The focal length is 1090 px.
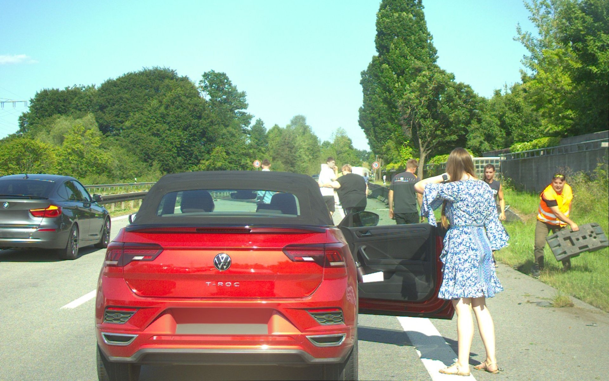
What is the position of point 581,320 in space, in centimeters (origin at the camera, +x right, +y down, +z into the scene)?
(298, 142, 1162)

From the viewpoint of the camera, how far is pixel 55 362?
8.68m

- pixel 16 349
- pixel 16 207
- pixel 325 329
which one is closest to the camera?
pixel 325 329

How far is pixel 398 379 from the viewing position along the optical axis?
26.4 ft

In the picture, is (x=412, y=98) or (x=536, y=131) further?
(x=412, y=98)

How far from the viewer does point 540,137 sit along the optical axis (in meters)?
44.4

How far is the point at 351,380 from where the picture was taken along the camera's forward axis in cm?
711

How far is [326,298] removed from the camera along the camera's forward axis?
6873 mm

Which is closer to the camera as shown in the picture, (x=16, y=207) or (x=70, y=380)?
(x=70, y=380)

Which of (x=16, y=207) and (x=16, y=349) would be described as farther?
(x=16, y=207)

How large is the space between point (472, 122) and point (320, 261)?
48.0m

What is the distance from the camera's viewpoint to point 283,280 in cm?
687

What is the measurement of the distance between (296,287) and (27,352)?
3.25m

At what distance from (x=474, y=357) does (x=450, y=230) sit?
957 millimetres

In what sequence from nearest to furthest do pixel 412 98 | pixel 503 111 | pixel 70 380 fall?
pixel 70 380
pixel 503 111
pixel 412 98

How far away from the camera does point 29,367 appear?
8488 millimetres

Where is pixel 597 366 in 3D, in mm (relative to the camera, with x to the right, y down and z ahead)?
(2382, 1445, 8780)

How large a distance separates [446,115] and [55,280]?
136 ft

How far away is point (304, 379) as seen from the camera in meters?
7.77

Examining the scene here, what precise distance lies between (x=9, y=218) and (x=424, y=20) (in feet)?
160

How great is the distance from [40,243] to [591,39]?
63.2 ft

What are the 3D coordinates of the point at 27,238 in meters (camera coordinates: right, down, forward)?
(-4.49, 0.84, 17.77)

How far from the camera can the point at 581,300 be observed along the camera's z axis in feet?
43.7
